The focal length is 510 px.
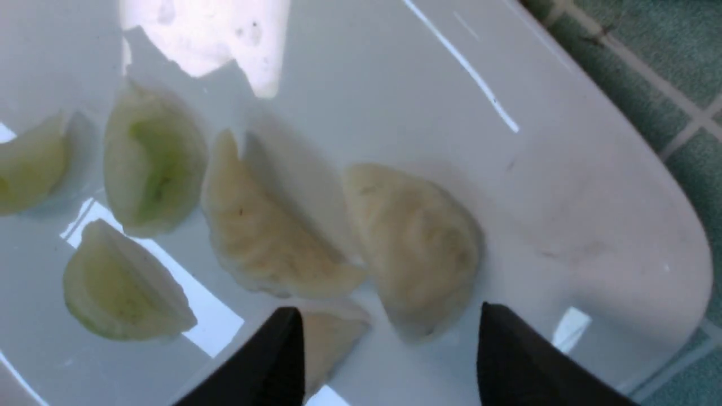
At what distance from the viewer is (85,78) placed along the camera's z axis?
16.4cm

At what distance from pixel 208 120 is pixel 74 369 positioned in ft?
0.371

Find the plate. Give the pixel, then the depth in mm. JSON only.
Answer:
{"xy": [507, 84], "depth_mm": 129}

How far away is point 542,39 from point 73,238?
0.164m

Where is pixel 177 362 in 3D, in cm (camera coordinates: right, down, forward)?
(-6.9, 5.3, 18.2)

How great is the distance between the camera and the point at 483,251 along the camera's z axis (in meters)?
0.148

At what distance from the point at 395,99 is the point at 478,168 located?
3.0 cm

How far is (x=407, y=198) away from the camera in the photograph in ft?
0.478

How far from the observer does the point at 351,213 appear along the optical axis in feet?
0.496

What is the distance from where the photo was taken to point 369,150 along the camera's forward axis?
149mm

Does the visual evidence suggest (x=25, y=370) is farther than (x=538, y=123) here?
Yes

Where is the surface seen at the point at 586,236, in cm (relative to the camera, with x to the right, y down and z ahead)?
(5.7, 0.6, 13.5)

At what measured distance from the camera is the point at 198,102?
0.517ft

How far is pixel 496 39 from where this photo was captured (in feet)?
0.403

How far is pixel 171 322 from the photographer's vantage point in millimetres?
179

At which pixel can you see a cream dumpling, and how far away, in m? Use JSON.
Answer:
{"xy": [417, 242], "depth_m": 0.141}

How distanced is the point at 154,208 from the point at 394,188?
0.264 feet

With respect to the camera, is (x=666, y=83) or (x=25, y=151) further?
(x=25, y=151)
